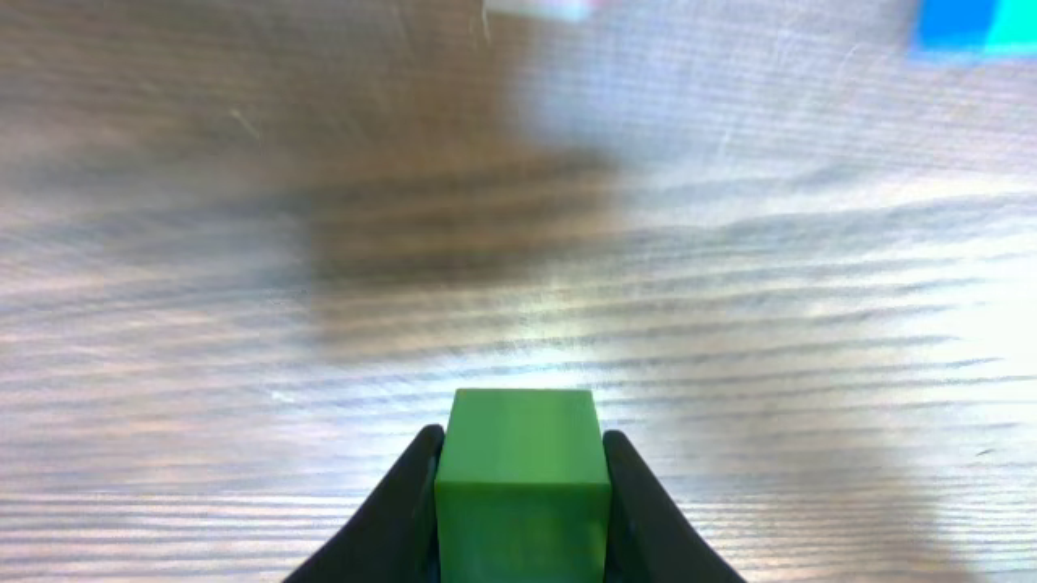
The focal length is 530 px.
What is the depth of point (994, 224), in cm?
16.6
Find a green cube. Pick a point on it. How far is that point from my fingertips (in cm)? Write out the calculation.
Where the fingertips would meet: at (517, 460), depth ≈ 9.9 cm
Green cube: at (524, 488), depth ≈ 7.4 cm
Ahead = object depth - fingertip depth = 7.4 - 9.9 = -2.5 cm
Right of the fingertips ≈ 0.1 cm
Down from the fingertips ≈ -0.4 cm
Distance = √(ahead² + right² + down²) = √((-2.5)² + 0.1² + (-0.4)²) = 2.5 cm
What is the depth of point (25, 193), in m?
0.141
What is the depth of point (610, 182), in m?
0.153
